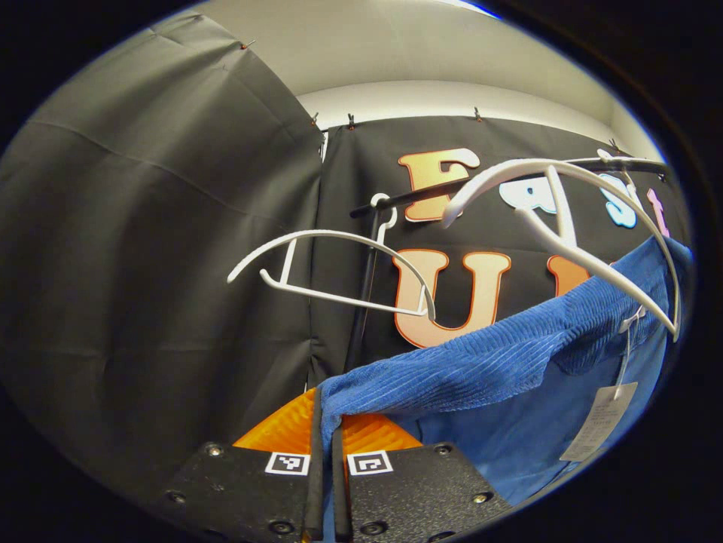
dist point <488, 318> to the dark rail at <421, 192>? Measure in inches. 17.7
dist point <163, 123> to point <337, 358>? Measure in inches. 34.0
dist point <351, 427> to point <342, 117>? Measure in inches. 49.3
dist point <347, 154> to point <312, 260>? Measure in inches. 19.9
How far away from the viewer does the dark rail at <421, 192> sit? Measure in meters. 0.317
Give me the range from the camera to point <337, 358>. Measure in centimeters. 72.7
